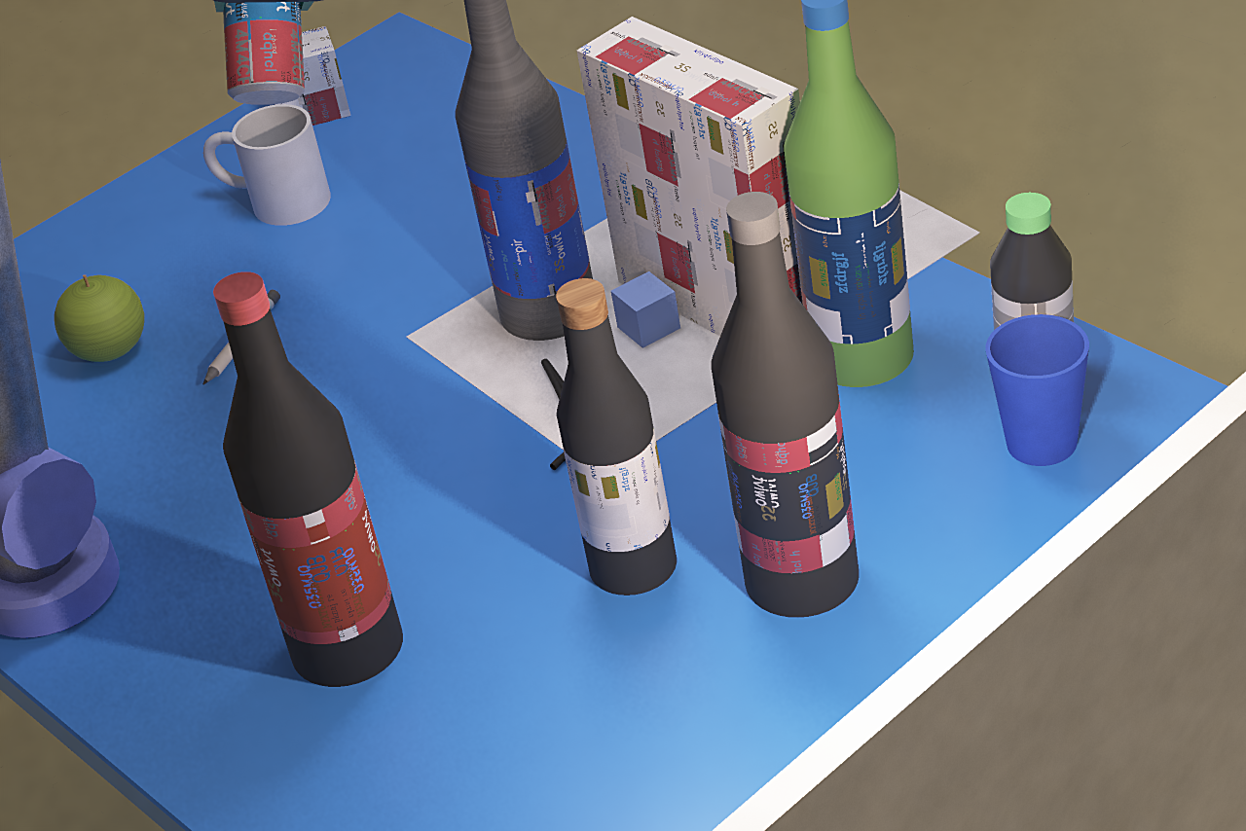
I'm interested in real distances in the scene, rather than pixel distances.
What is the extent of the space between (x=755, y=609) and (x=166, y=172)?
779 mm

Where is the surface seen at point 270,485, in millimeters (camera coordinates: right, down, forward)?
(-215, 42, 1510)

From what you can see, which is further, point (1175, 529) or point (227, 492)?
point (227, 492)

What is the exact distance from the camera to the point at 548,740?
5.110 ft

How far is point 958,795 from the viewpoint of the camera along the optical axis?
135.2 cm

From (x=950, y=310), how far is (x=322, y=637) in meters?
0.544

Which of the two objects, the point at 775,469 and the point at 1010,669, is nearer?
the point at 1010,669

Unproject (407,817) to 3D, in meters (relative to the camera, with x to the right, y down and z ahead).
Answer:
(-0.133, 0.248, 1.525)

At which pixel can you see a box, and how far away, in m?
[684, 159], 1.753 m

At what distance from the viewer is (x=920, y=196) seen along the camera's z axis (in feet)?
10.003

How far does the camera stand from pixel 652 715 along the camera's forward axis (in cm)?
156.1

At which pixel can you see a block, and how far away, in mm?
[645, 309], 1832 mm

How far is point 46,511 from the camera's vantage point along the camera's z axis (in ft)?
5.423

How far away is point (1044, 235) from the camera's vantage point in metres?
1.661

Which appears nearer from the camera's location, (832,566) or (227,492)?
(832,566)

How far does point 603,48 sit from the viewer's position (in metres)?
1.779

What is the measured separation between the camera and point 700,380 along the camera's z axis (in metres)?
1.810

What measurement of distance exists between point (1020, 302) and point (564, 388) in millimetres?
332

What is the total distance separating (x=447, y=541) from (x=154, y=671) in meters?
0.218
